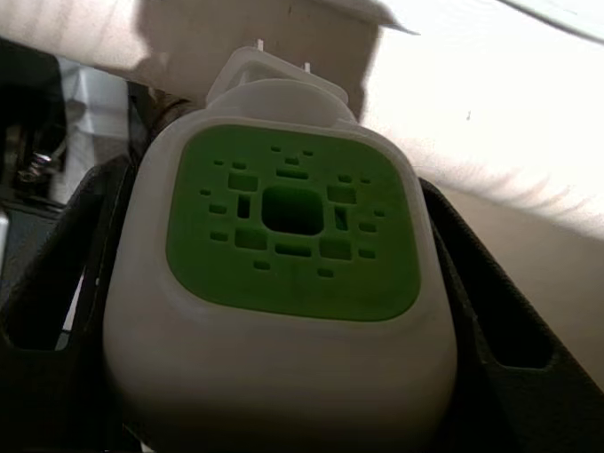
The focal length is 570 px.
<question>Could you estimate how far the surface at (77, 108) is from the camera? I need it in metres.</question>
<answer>That's 0.861 metres.</answer>
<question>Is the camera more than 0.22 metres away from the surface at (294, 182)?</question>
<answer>No</answer>
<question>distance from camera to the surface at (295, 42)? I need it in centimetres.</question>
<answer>25.2 centimetres or so.</answer>
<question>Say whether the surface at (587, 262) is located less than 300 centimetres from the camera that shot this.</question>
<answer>Yes</answer>
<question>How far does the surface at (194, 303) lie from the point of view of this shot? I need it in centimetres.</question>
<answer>It's about 7.4 centimetres away.</answer>
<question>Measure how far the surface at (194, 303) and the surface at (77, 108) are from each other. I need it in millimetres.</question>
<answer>I'd say 879 millimetres.</answer>
